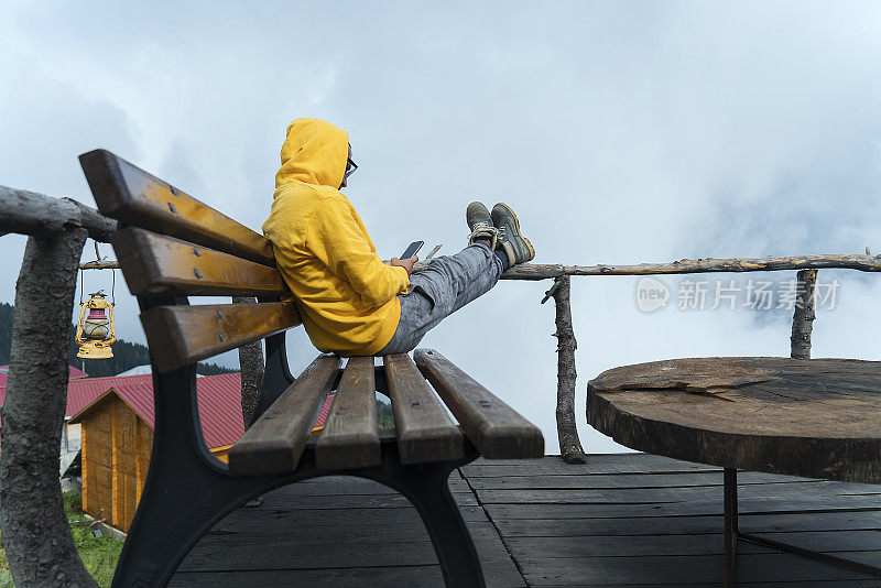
- Depth reading at the hiking boot at pixel (x=511, y=236)?
- 3.1 meters.
- Tell me the distance from the viewpoint to the spot at pixel (x=30, y=361).
- 1.9 meters.
- What is the direct line distance between the hiking boot at pixel (x=511, y=236) and the spot at pixel (x=382, y=349)?
- 1.0 meters.
- Is the spot at pixel (x=414, y=483) nearer to the point the photo was taken from than the spot at pixel (x=382, y=349)? (Y/N)
- Y.
